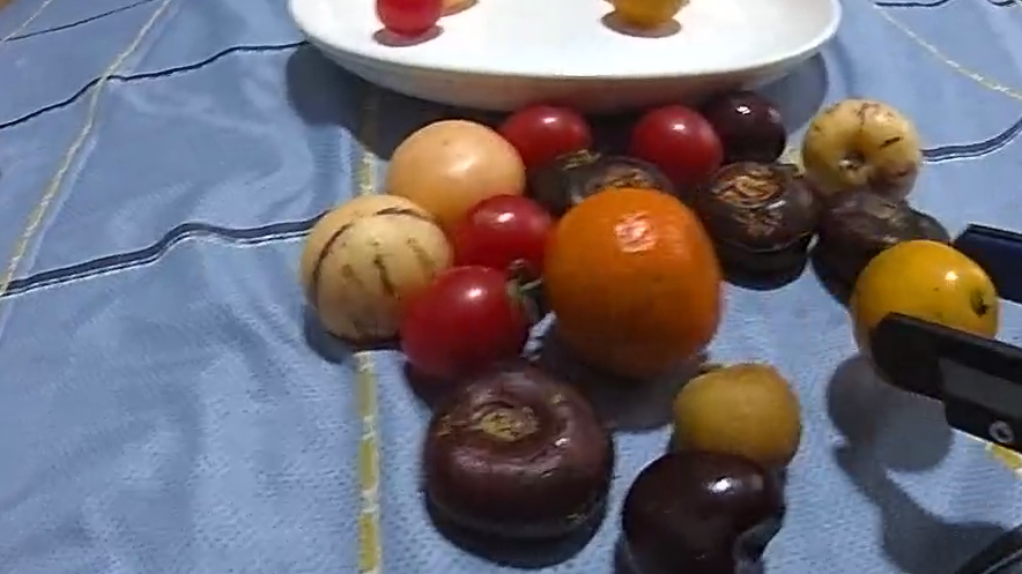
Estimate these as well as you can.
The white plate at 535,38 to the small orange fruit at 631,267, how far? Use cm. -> 19.6 centimetres
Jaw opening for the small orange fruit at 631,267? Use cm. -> 4.0 centimetres
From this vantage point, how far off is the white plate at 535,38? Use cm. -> 29.4 centimetres
